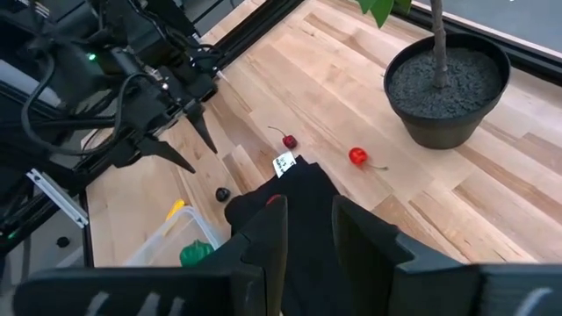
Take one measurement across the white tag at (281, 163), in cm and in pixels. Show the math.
True span ≈ 3.8 cm
Opposite edges: (275, 170), (293, 154)
Span in pixels = √((293 - 275)² + (170 - 154)²) = 24 px
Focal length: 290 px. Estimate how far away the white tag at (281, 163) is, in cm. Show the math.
Distance from the camera = focal length · true span / span in pixels = 290 · 3.8 / 24 = 45.9 cm
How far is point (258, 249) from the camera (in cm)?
6.5
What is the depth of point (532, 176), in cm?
31.5
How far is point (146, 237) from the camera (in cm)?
51.1
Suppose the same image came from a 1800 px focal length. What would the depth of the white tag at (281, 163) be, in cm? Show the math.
Distance from the camera = focal length · true span / span in pixels = 1800 · 3.8 / 24 = 285.0 cm
